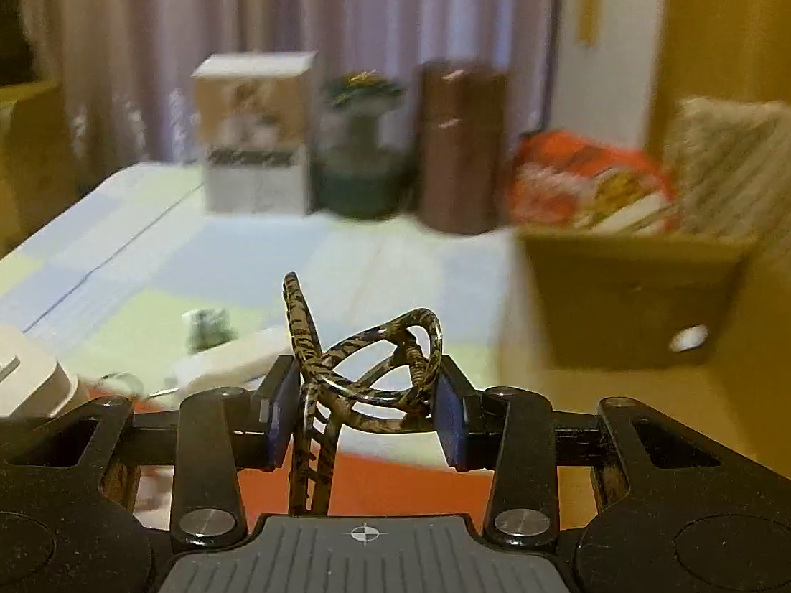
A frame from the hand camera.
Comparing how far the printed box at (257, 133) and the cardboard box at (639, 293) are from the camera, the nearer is the cardboard box.
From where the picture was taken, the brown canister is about 0.593 metres away.
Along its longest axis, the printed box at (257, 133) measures 0.199 metres.
